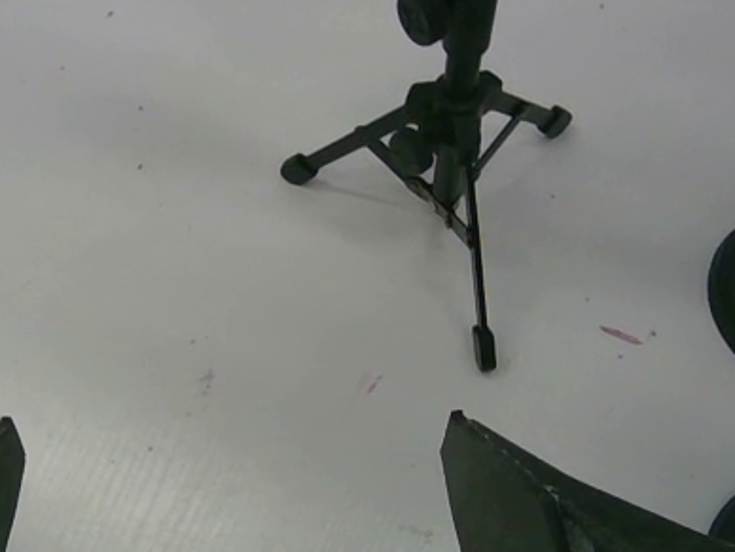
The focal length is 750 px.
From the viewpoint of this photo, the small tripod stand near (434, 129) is 322 mm away.
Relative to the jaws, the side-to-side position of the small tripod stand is 83 mm right.
